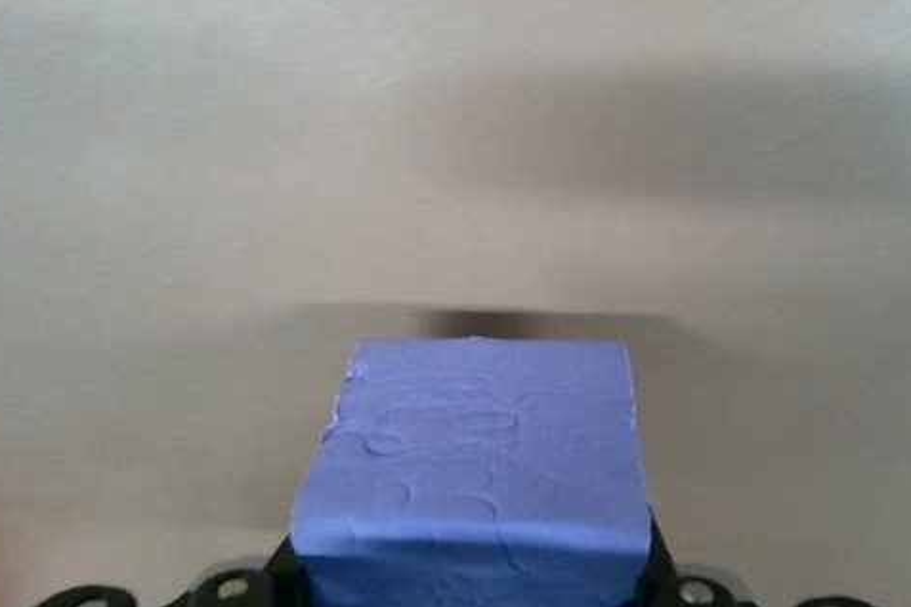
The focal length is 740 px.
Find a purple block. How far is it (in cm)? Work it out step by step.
Location: (470, 523)
Edges: (291, 526), (648, 526)
Apparent span = 648 − 291 = 357 px
Actual span ≈ 5.8 cm
Distance = focal length × actual span ÷ apparent span = 740 × 5.8 ÷ 357 = 12.0 cm
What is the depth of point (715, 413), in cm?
20.6
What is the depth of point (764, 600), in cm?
22.4
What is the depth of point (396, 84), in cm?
18.1
